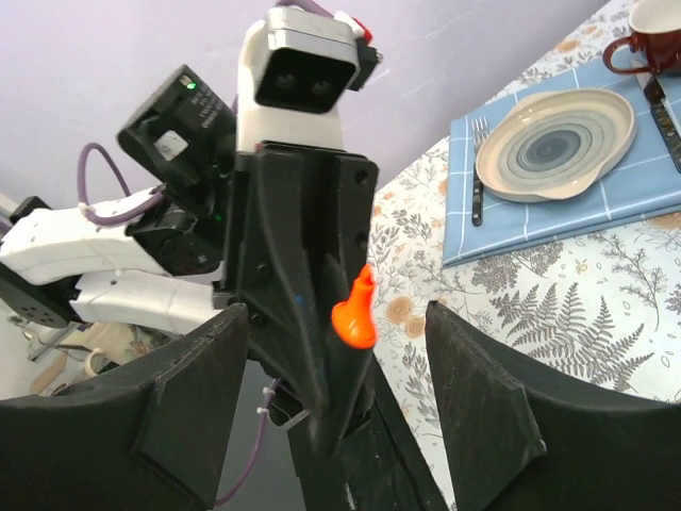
point [538, 53] depth from viewpoint ... 72.1 cm
distance from point [34, 467] to point [538, 53] ... 86.3 cm
point [513, 456] observed depth ... 7.4 cm
est. distance point [216, 362] to point [209, 116] ... 19.2 cm
Euclidean distance point [356, 244] to point [513, 456] ... 14.4 cm
